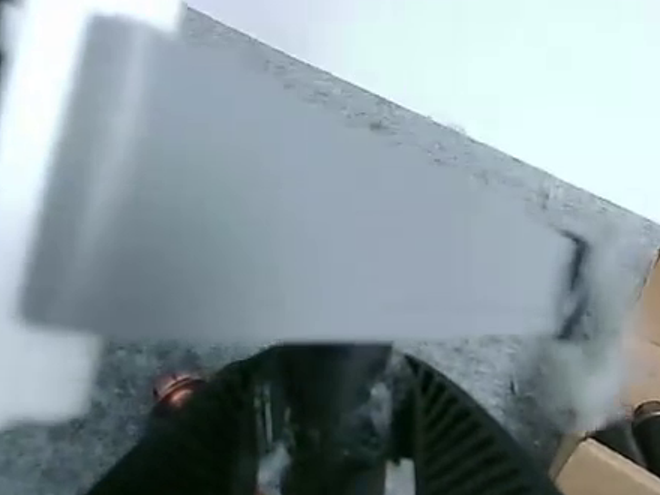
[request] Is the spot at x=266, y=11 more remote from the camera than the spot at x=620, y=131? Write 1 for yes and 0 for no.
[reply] 1
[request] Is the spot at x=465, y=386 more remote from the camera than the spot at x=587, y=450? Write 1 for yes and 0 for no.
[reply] 1
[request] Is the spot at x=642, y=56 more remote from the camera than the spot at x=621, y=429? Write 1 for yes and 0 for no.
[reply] 1
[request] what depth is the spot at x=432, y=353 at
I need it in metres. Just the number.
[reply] 0.297
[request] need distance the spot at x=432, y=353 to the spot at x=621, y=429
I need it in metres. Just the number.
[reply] 0.082
